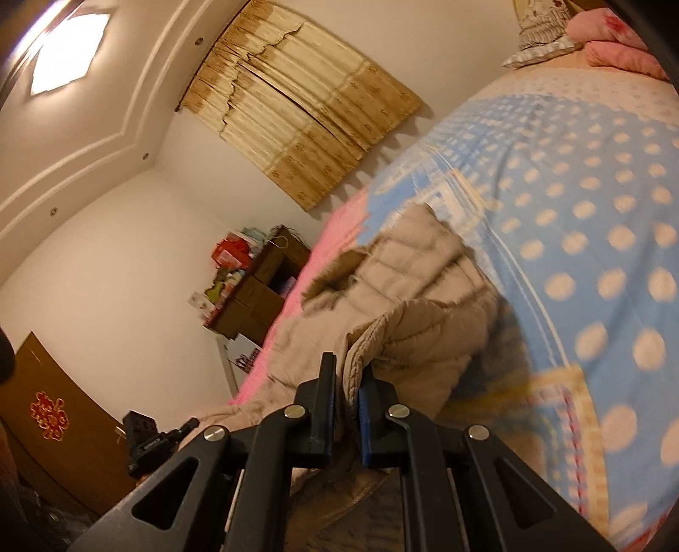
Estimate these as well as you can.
**Would the point at (222,178) be farther from the viewpoint than the point at (144,317)?**
Yes

**Along the viewing direction, how far away is the point at (233,81)? I need it in m.**
1.63 m

**Measure how much further back the point at (427,84) is relative to the point at (301,356). I need it in m.**
1.05 m

